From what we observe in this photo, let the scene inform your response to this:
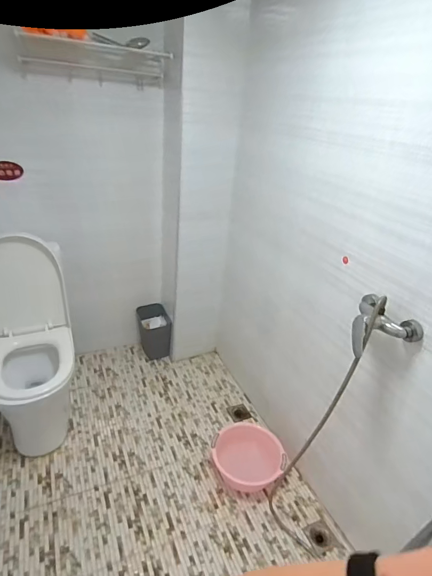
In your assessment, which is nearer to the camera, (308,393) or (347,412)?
(347,412)

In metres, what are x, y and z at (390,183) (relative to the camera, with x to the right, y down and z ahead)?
(0.464, -0.279, 0.966)

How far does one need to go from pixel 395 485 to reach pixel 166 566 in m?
0.775

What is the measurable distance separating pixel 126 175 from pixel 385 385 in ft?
4.695

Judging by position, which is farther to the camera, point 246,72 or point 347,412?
point 246,72

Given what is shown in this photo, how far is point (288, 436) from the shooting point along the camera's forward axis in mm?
1535

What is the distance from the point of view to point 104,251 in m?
1.888

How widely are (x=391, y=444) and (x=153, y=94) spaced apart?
1.620m

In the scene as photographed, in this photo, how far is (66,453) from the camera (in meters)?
1.456

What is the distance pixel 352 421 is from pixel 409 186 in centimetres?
76.5

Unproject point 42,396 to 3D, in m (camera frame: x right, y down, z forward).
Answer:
(-0.655, 0.410, 1.371)

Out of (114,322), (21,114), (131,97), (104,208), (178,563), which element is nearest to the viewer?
(178,563)

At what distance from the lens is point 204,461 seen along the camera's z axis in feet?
4.938

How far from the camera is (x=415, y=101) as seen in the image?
878mm

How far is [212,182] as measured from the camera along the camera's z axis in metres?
1.616

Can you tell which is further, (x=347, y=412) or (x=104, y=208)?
(x=104, y=208)

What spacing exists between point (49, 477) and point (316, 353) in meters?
1.107

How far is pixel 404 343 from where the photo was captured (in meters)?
0.989

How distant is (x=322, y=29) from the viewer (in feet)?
3.728

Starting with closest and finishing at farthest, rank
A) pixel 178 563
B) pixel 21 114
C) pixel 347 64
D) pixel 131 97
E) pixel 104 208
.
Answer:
1. pixel 347 64
2. pixel 178 563
3. pixel 21 114
4. pixel 131 97
5. pixel 104 208

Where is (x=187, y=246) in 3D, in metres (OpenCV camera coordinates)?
(-0.136, -0.197, 1.723)

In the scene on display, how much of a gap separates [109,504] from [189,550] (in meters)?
0.325

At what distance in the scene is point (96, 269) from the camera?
6.211ft
